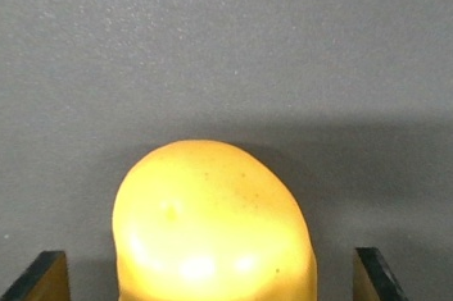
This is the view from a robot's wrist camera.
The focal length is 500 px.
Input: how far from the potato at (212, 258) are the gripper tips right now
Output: 3.1 cm
